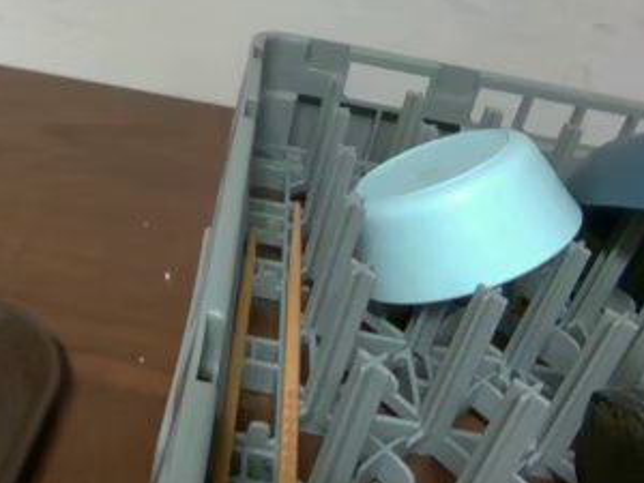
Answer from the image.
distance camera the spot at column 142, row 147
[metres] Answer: 0.512
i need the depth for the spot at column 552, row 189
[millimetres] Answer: 343
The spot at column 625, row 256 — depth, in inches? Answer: 15.9
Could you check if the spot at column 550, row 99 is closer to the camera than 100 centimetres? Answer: yes
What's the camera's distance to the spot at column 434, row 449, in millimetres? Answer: 322
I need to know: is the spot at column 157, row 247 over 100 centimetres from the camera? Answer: no
